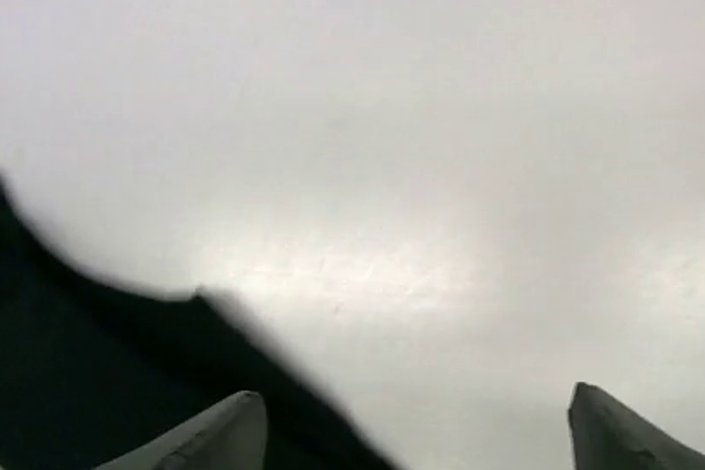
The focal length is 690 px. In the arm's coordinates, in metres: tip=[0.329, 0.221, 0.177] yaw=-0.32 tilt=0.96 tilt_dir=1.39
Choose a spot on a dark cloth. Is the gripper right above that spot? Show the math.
Dark cloth: pixel (54, 368)
Spot straight below the gripper: (500, 385)
Offset right in the picture ≈ -0.202 m
Offset up in the picture ≈ 0.009 m
Picture right, in the arm's axes = (cos(yaw), sin(yaw)) = (cos(-0.32), sin(-0.32)) = (0.949, -0.315)
Picture up, in the arm's axes = (-sin(yaw), cos(yaw)) = (0.315, 0.949)
Move = offset right * picture right + offset up * picture up = -0.202 * (0.949, -0.315) + 0.009 * (0.315, 0.949) = (-0.189, 0.072) m
Target = tip + move = (0.329, 0.221) + (-0.189, 0.072) = (0.140, 0.293) m
Length of the move = sqrt((-0.189)^2 + 0.072^2) = 0.202 m
Lined up (within 0.02 m)? 0.202 >= 0.02, so no
